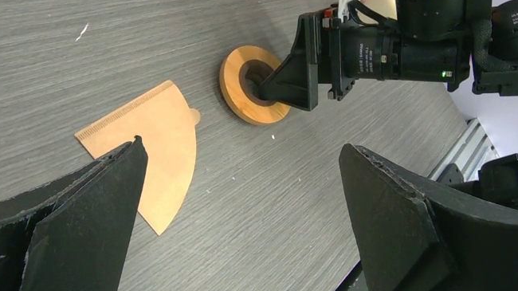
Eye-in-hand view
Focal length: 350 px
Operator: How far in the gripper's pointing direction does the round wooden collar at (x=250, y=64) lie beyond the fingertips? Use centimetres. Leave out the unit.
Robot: 22.6
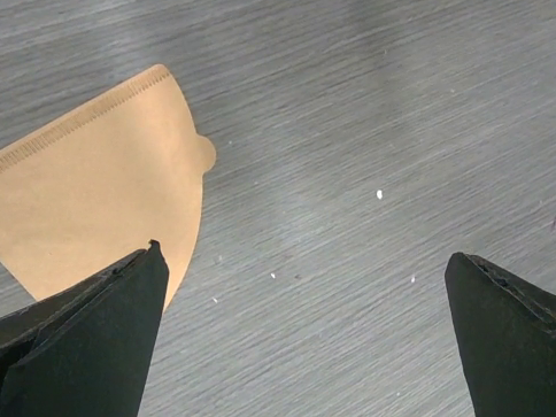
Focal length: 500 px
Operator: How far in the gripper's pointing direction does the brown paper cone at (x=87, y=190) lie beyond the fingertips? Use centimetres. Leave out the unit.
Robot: 7.6
